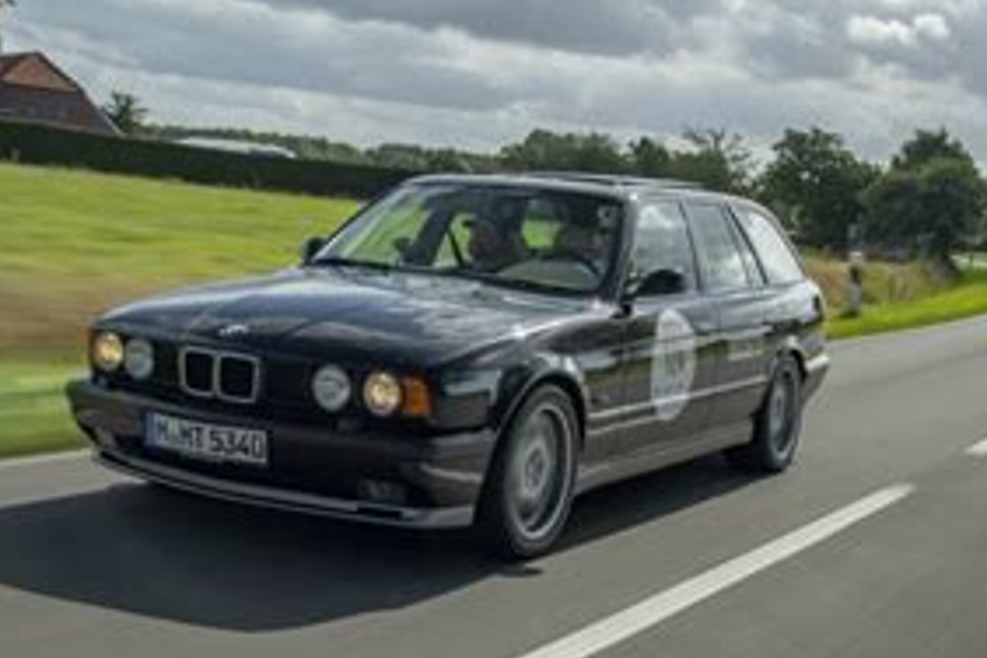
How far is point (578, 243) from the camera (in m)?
7.215
